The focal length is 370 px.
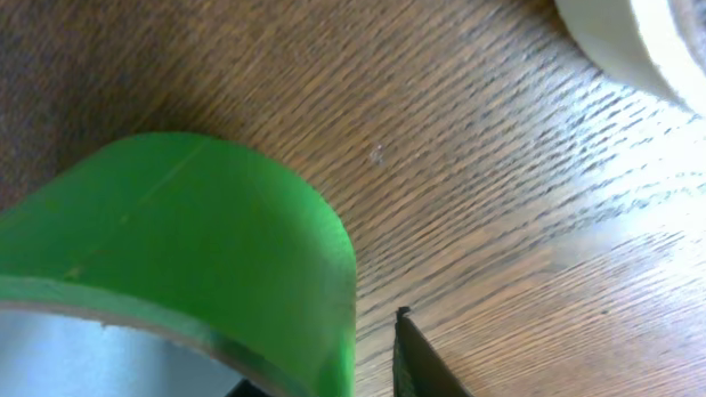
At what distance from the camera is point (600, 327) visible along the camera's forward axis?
120mm

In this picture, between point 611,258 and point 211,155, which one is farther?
point 611,258

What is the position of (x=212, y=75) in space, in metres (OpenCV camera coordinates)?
(-0.031, -0.027, 0.081)

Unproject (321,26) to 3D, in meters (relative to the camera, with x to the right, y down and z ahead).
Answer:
(-0.007, -0.035, 0.076)

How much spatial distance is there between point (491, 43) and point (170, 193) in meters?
0.070

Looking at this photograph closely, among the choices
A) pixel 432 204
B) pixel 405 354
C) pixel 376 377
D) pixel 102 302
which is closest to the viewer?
pixel 102 302

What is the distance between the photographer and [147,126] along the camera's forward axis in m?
0.088

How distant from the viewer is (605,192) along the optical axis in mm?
93

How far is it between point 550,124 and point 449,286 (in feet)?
0.177

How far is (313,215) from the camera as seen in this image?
8.8 centimetres

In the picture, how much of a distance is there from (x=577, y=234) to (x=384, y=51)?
72 mm

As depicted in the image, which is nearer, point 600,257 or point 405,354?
point 405,354

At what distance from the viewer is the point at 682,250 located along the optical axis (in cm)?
10.2

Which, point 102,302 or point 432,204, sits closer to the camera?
point 102,302

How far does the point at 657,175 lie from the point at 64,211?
0.127 meters

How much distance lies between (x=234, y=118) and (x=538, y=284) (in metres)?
0.098

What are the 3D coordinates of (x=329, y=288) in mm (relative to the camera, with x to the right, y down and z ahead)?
(-5, 19, 80)

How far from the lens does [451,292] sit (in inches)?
4.46

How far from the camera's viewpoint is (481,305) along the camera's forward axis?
0.379 ft

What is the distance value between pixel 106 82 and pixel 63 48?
0.010 m

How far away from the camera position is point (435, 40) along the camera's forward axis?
0.076 m

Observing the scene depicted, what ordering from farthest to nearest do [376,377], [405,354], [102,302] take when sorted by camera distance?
[376,377]
[405,354]
[102,302]

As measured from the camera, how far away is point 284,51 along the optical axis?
0.078m
